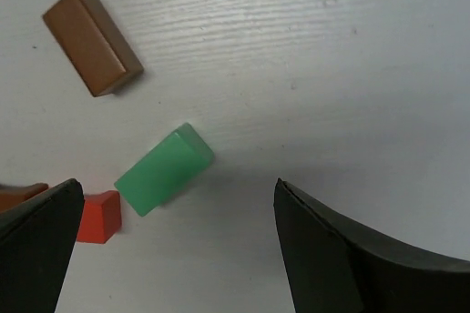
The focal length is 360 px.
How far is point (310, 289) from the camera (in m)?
0.107
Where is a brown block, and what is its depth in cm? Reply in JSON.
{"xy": [85, 30], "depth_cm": 21.4}
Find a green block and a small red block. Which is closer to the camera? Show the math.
Green block: pixel (181, 156), depth: about 22.0 cm
Small red block: pixel (100, 222), depth: about 24.3 cm
Compare the depths: 22.0 < 24.3
Answer: green block
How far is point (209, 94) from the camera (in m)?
0.238
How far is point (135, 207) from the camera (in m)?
0.235
